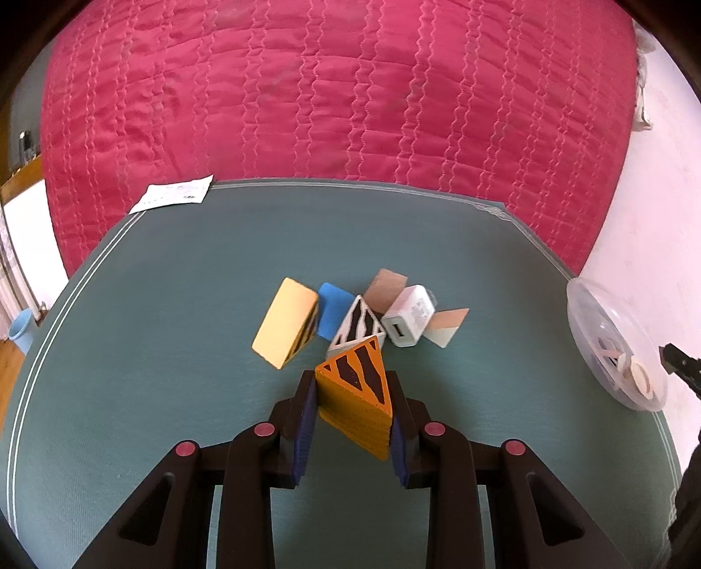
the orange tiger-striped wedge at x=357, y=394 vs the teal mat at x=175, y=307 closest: the orange tiger-striped wedge
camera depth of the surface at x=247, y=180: 43.5 cm
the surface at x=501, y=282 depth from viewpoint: 29.8 cm
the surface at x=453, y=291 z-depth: 26.9 cm
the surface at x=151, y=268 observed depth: 23.7 cm
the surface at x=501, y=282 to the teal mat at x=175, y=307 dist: 35.6 cm
